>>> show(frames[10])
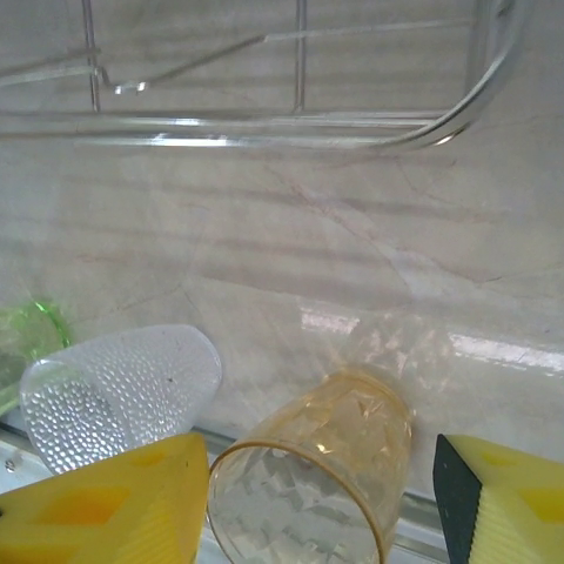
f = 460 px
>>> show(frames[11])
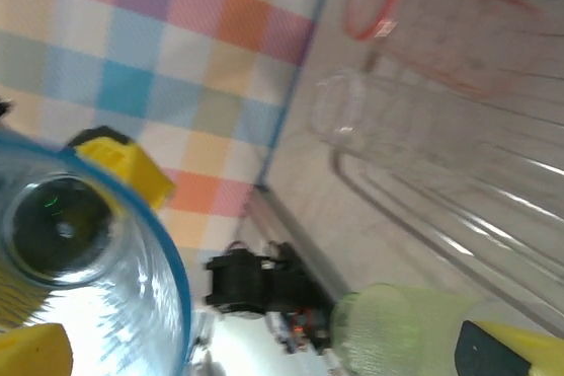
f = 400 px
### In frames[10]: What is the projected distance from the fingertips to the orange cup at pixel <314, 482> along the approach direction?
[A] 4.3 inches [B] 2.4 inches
B

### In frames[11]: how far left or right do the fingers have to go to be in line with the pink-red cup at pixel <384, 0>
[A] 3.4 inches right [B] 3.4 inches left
A

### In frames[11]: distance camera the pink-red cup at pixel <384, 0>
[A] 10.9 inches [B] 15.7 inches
A

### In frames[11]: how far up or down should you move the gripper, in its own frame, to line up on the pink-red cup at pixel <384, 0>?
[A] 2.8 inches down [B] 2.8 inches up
B

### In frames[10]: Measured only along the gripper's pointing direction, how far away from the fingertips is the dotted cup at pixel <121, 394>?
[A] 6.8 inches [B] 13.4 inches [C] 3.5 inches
C

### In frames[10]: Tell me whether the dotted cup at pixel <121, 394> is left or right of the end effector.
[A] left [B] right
A

